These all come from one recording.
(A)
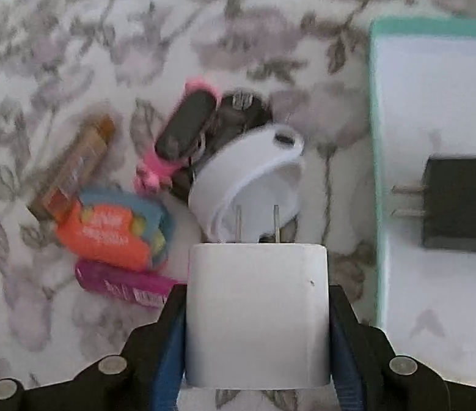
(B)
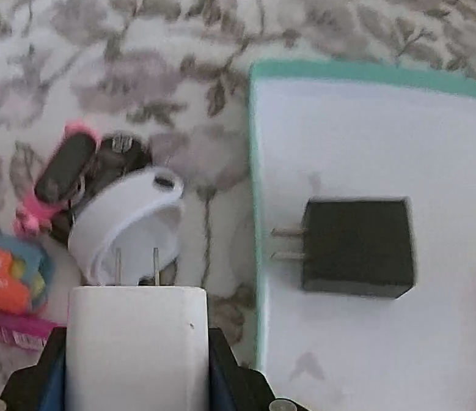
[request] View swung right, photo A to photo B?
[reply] yes
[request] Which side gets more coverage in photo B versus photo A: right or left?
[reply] right
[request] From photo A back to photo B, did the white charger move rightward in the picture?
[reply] no
